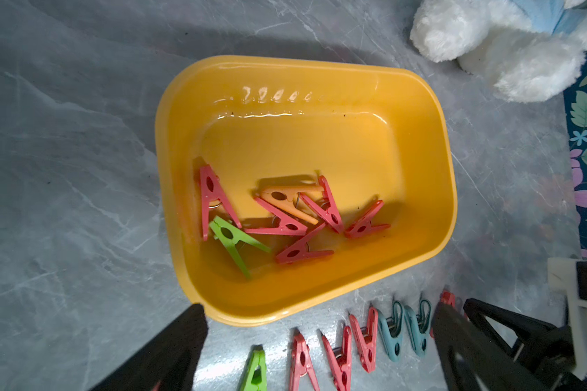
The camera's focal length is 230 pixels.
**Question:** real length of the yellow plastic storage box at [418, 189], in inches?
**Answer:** 9.4 in

